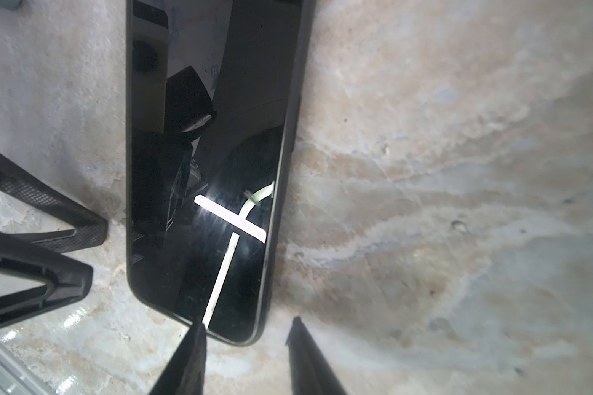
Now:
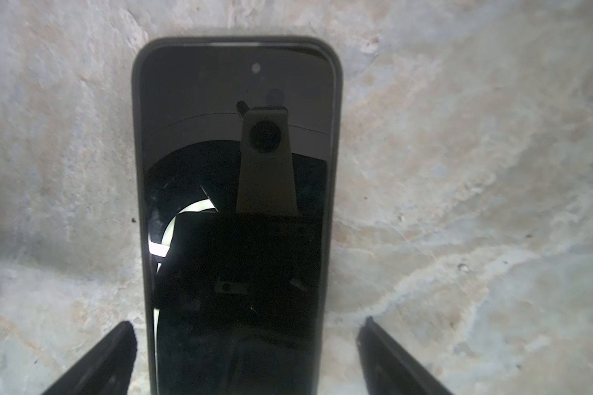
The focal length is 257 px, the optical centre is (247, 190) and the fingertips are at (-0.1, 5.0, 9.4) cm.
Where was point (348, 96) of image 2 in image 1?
out of view
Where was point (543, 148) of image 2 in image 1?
out of view
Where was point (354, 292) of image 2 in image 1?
[318, 227]
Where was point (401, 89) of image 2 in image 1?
out of view
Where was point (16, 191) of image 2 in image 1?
[51, 83]
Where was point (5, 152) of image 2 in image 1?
[46, 47]
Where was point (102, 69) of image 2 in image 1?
out of view
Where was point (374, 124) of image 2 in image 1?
[367, 29]
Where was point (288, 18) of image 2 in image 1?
out of view
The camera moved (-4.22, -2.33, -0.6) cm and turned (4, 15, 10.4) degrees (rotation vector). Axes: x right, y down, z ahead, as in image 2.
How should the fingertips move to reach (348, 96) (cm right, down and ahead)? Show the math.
In image 1: out of view, so can't triangulate
Depth ≈ 9.8 cm
Right of the camera ≈ 3.9 cm
Down from the camera ≈ -3.4 cm
From the fingertips = (right, down, depth) - fingertips = (3.9, -3.4, 9.8) - (-0.1, 5.0, 9.4) = (4.0, -8.4, 0.4) cm
Between the fingers? no
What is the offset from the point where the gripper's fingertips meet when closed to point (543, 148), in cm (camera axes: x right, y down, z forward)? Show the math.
In image 1: out of view, so can't triangulate
Depth ≈ 9.7 cm
Right of the camera = (x - centre x) · depth / focal length = (543 - 247) · 9.7 / 257 = 11.2 cm
Down from the camera = (y - centre y) · depth / focal length = (148 - 190) · 9.7 / 257 = -1.6 cm
From the fingertips = (right, down, depth) - fingertips = (11.2, -1.6, 9.7) - (-0.1, 5.0, 9.4) = (11.3, -6.6, 0.3) cm
Between the fingers? no
